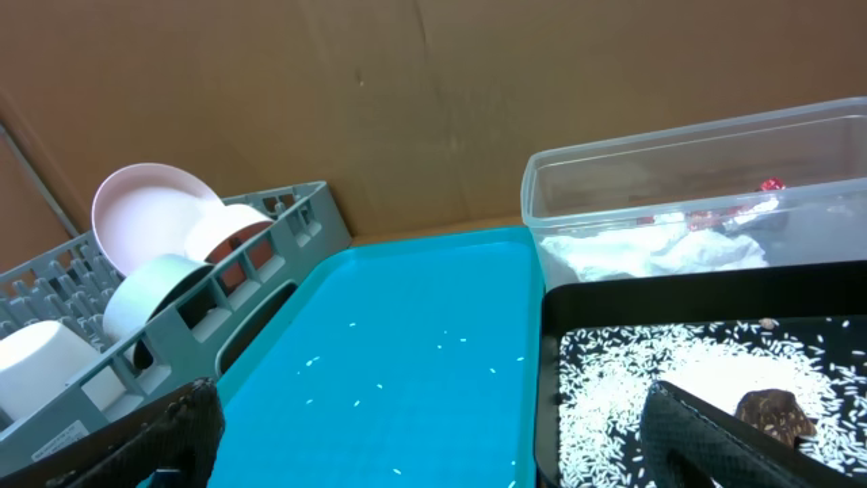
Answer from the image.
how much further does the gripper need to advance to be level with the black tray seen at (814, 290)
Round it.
20 centimeters.
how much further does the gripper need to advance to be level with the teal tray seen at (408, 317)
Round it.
31 centimeters.
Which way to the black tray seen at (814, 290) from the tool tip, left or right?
Right.
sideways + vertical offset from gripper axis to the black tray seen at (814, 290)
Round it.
Right by 28 centimeters; down by 9 centimeters.
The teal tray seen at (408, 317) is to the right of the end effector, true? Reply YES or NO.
NO.
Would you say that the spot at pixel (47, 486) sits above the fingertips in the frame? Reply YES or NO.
NO.
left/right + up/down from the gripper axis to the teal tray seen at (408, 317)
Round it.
Left by 2 centimeters; down by 19 centimeters.
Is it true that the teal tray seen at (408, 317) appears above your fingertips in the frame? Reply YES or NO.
YES.
